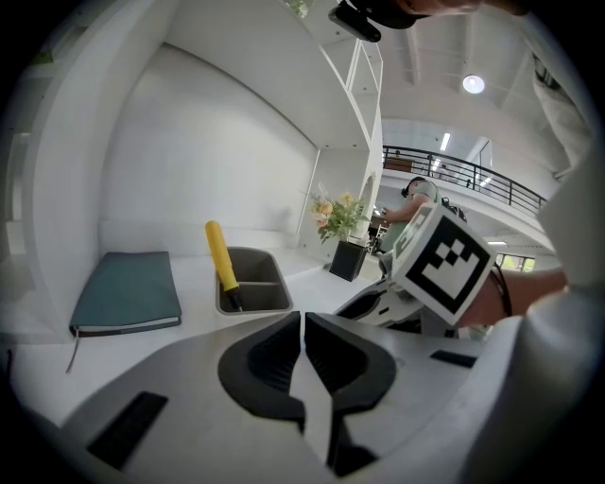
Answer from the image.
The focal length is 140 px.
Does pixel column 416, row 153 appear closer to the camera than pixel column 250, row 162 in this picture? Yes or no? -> no
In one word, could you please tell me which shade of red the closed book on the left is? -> Teal
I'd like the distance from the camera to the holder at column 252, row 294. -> The depth is 18.6 centimeters.
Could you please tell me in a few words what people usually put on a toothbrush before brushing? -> A little toothpaste.
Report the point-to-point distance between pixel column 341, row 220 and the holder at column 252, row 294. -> Best guess: 31.9 centimeters.
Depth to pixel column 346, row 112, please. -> Roughly 32.4 centimeters from the viewpoint.
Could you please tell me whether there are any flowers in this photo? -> Yes, there are.
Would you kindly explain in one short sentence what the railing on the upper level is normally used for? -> It is used to keep people from falling off the edge.
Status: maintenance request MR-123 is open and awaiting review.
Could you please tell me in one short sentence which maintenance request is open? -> The open maintenance request is MR-123.
